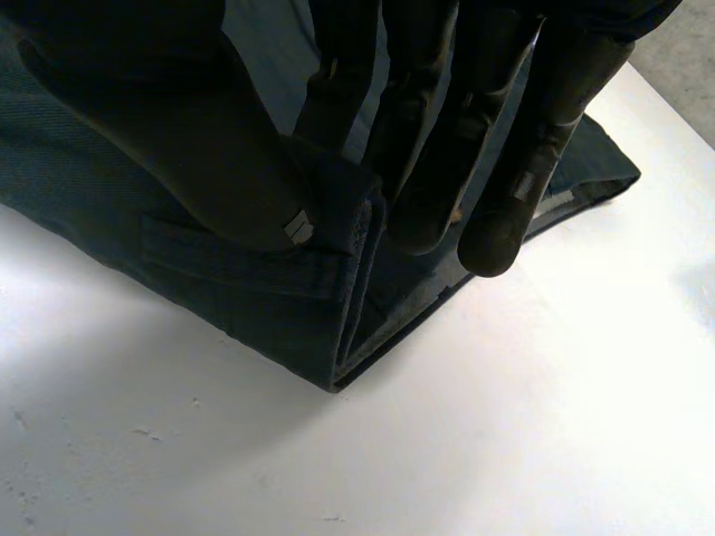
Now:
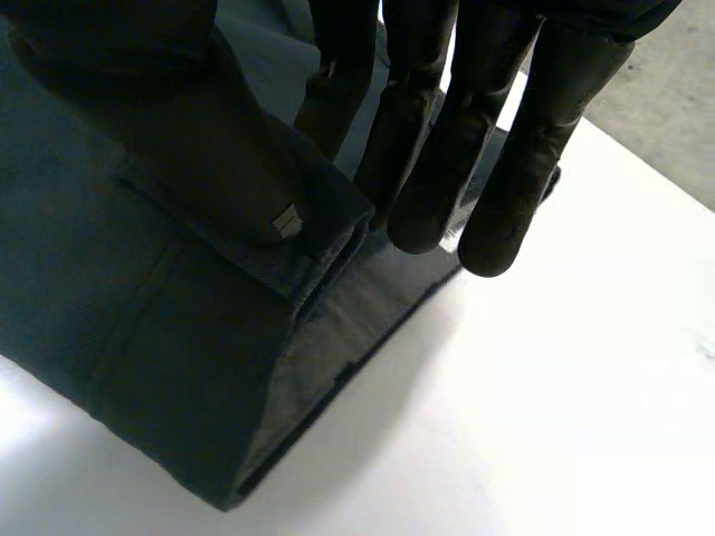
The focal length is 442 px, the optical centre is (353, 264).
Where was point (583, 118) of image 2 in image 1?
[666, 104]
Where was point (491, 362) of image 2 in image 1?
[547, 304]
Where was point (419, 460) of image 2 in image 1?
[488, 359]
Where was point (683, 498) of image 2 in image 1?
[679, 433]
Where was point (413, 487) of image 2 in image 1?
[482, 375]
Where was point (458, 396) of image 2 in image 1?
[520, 324]
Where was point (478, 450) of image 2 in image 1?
[530, 363]
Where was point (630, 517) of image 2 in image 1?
[634, 434]
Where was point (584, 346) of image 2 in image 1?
[624, 309]
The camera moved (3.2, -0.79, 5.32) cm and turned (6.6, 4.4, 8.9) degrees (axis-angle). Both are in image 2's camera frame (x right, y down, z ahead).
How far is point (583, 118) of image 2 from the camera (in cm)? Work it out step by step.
In image 1: (666, 104)
Lens distortion: small
Corrected for the turn = (666, 104) rotated by (-6.6, -4.4, -8.9) degrees = (585, 126)
Parallax in y = 126 - 118 = 8 px, too small to triangulate
Depth by eye: about 60.7 cm
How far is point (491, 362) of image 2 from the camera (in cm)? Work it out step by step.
In image 1: (547, 304)
Lens distortion: small
Corrected for the turn = (547, 304) rotated by (-6.6, -4.4, -8.9) degrees = (518, 326)
Parallax in y = 326 - 362 = -36 px
Pixels from centre = 326 - 264 = 62 px
Depth = (focal length * move down - pixels from centre * move ahead) / parallax = (442 * (-0.79) - 62 * 5.32) / (-36) = (-349.18 - 329.84) / (-36) = -679.02 / (-36) = 18.9 cm
